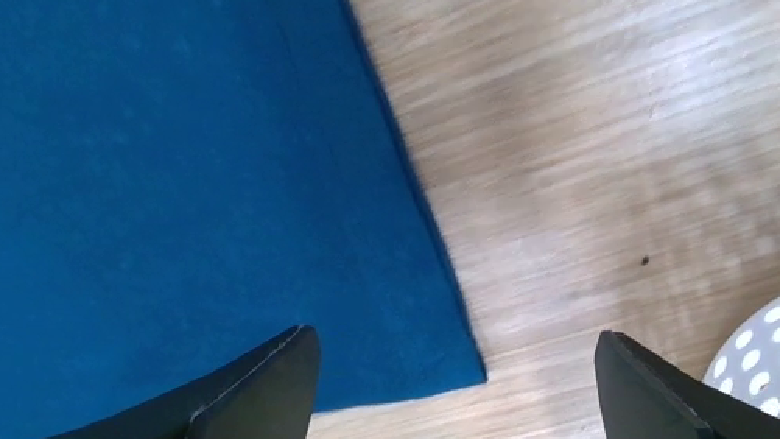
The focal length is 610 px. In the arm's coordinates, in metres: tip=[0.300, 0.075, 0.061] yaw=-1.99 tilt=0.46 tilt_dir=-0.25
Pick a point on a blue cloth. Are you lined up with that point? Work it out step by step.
Blue cloth: at (190, 186)
Spot straight below the gripper: (469, 263)
Offset right in the picture ≈ -0.087 m
Offset up in the picture ≈ 0.024 m
Picture right, in the arm's axes = (cos(yaw), sin(yaw)) = (cos(-1.99), sin(-1.99)) = (-0.407, -0.913)
Picture up, in the arm's axes = (-sin(yaw), cos(yaw)) = (0.913, -0.407)
Move = offset right × picture right + offset up × picture up = -0.087 × (-0.407, -0.913) + 0.024 × (0.913, -0.407) = (0.057, 0.070) m
Goal = tip + move = (0.300, 0.075) + (0.057, 0.070) = (0.357, 0.145) m
Distance to move = √(0.057² + 0.070²) = 0.090 m
Lined up (within 0.02 m)? 0.090 ≥ 0.02, so no
